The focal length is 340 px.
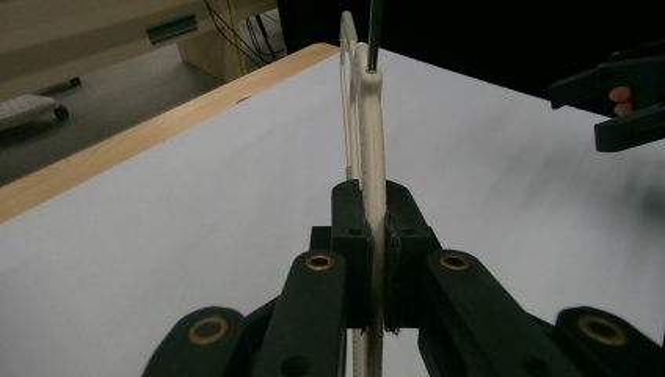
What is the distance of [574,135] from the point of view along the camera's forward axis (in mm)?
409

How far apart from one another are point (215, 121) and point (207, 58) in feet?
5.000

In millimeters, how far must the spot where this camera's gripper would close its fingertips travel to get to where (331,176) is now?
253

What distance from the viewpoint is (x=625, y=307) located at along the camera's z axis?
10.00 inches

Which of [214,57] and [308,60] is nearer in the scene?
[308,60]

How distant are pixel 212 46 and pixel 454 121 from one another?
5.125ft

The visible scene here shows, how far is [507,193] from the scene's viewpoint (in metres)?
0.341

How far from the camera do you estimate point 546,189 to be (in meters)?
0.344

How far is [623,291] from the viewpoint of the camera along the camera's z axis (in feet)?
0.862

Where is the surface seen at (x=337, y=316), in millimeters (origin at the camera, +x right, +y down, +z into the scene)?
(1, 21, 55)

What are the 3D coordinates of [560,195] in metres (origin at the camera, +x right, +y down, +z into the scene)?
(0.230, 0.008, 0.338)

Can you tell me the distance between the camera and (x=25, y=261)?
0.292 meters

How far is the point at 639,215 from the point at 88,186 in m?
0.552

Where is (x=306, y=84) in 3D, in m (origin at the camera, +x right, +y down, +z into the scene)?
(-0.037, -0.156, 0.513)

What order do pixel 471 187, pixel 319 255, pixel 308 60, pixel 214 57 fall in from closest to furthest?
pixel 319 255 < pixel 471 187 < pixel 308 60 < pixel 214 57

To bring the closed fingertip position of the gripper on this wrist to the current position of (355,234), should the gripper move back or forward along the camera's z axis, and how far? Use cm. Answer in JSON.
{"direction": "back", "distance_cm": 3.5}

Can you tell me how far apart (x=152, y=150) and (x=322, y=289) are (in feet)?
1.325

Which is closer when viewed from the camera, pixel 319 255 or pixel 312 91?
pixel 319 255

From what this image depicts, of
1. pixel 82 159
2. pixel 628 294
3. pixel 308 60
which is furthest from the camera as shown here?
pixel 308 60

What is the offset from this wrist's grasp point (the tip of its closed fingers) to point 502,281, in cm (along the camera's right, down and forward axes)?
(12.6, 6.9, 15.8)

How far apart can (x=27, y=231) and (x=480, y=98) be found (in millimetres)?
547

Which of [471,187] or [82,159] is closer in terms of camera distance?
[471,187]

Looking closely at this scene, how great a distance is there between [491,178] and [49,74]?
1395mm

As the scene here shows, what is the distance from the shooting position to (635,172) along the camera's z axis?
360 millimetres

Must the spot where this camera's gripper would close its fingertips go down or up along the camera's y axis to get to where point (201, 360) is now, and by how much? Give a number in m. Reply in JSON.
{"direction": "down", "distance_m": 0.018}

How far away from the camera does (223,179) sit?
0.364 metres

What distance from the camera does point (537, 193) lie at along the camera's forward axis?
1.115 feet
